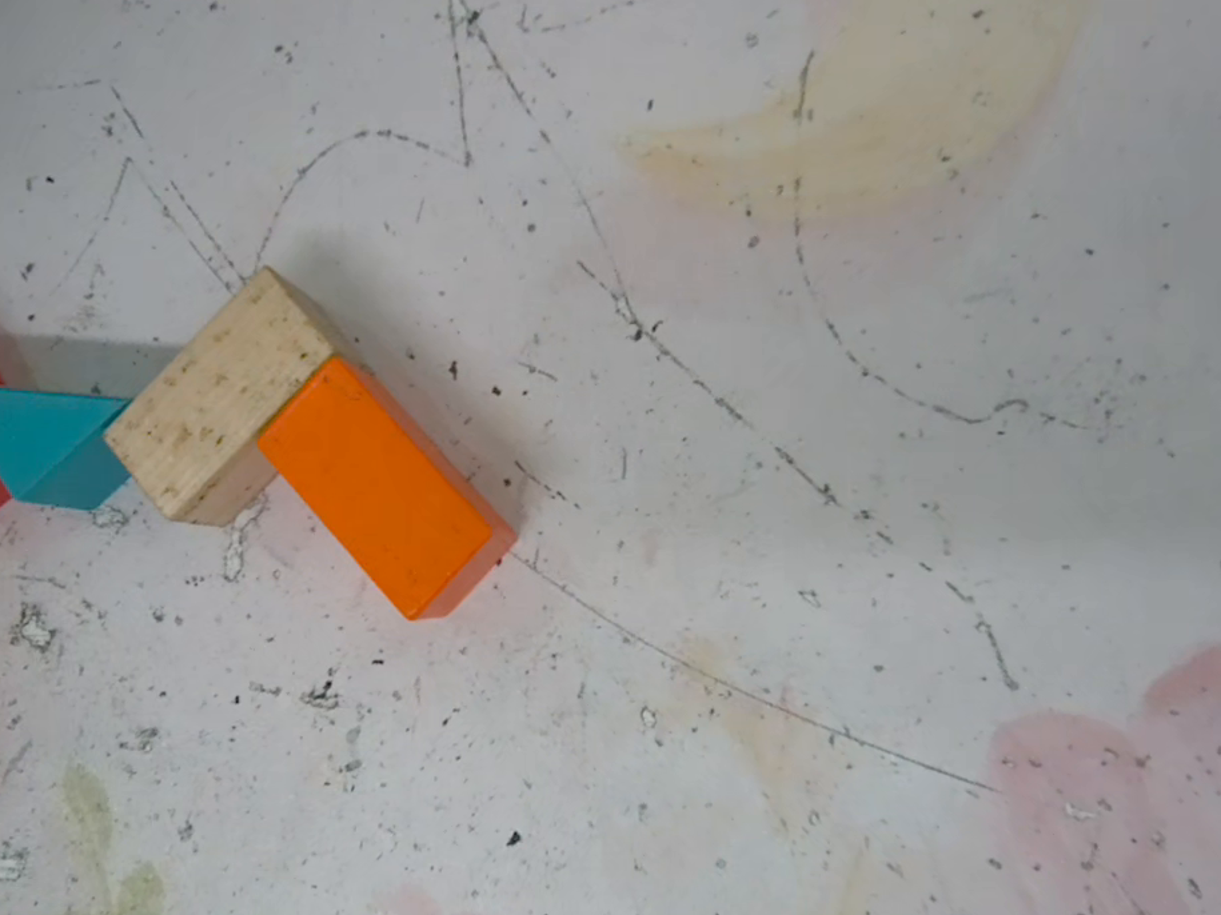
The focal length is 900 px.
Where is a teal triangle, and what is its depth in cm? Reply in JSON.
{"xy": [35, 430], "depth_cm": 23.5}
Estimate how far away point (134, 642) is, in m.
0.259
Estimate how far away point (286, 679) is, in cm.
25.2
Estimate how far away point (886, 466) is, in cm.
23.3
